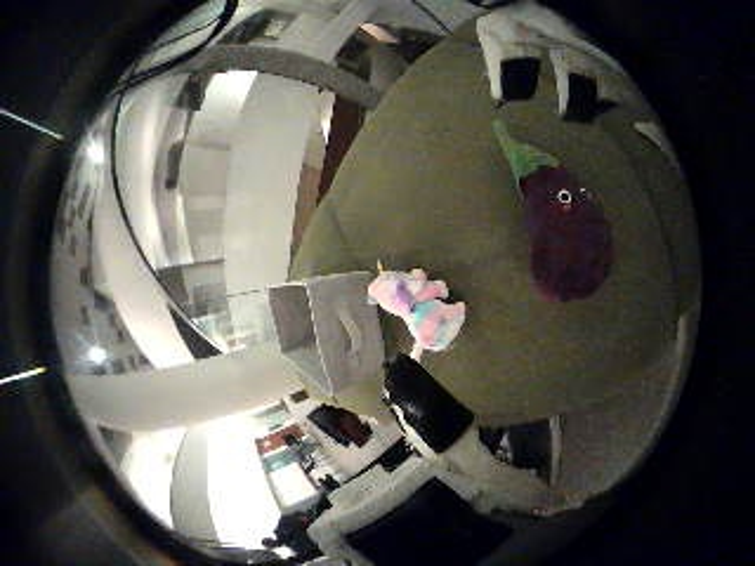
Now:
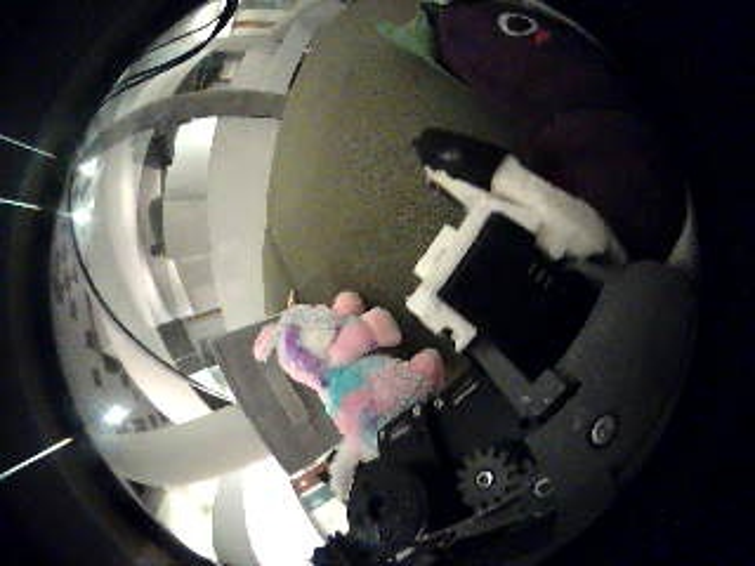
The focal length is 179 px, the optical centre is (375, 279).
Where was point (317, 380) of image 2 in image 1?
[408, 308]
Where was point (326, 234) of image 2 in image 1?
[405, 231]
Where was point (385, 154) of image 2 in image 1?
[461, 206]
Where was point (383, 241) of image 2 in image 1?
[447, 248]
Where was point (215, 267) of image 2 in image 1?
[228, 219]
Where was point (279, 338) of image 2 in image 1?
[390, 285]
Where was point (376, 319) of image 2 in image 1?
[441, 284]
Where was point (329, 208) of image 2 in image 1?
[412, 216]
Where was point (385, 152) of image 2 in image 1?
[462, 205]
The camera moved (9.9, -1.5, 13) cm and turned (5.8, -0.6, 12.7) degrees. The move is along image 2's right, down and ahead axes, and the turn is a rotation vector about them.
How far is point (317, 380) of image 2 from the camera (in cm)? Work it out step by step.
Match in image 1: (408, 308)
Lens distortion: too large to triangulate
Depth by eye ≈ 10.7 cm
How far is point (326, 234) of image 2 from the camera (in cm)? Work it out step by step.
Match in image 1: (405, 231)
Lens distortion: small
With the camera's turn undone = (405, 231) rotated by (-5.8, 0.6, -12.7) degrees = (397, 244)
Disparity in x = 397 - 326 = 71 px
Pixels from centre = 397 - 375 = 22 px
Depth = (focal length · move right - pixels from centre · move ahead) / disparity = (179 · 9.9 - 22 · 13) / 71 = (1772.1 - 286) / 71 = 1486.1 / 71 = 20.9 cm
